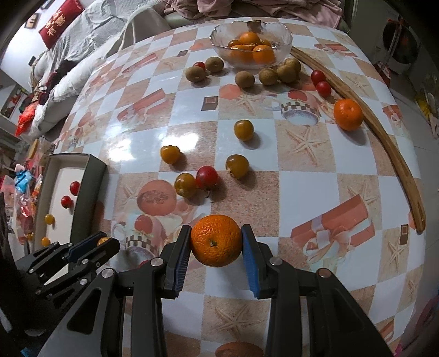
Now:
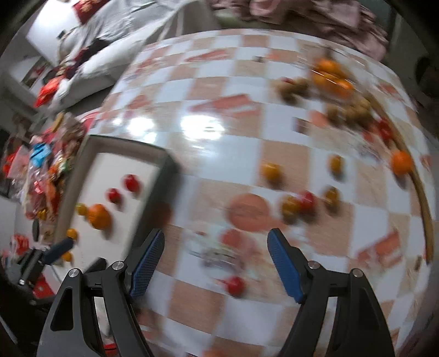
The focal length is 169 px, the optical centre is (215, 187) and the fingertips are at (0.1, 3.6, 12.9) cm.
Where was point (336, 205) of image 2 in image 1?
[249, 175]
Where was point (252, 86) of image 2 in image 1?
[168, 80]
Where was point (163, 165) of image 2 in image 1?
[85, 169]
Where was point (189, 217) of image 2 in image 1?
[114, 210]
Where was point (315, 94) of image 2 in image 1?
[231, 68]
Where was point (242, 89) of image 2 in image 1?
[159, 85]
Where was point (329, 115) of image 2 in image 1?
[241, 83]
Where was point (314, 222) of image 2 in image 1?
[221, 198]
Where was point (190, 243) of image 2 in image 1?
[116, 233]
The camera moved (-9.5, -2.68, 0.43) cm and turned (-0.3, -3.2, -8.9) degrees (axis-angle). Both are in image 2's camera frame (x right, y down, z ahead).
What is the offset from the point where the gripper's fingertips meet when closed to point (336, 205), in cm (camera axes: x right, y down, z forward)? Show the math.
Same point in image 1: (249, 175)
Lens distortion: too large to triangulate
Depth by eye: about 14.7 cm
Right of the camera: about 13.0 cm
Down from the camera: about 1.9 cm
From the fingertips = (right, down, depth) - fingertips = (13.0, 1.9, 14.7) - (0.1, 3.6, 12.9) = (12.9, -1.7, 1.8) cm
Would the fingertips close on that exact spot? no
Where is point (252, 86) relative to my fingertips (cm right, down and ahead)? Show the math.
Same point in image 1: (168, 80)
Lens distortion: too large to triangulate
Depth by eye: about 23.0 cm
Right of the camera: about 5.9 cm
Down from the camera: about -16.0 cm
From the fingertips = (right, down, depth) - fingertips = (5.9, -16.0, 23.0) - (0.1, 3.6, 12.9) = (5.8, -19.6, 10.1) cm
Would the fingertips close on that exact spot? no
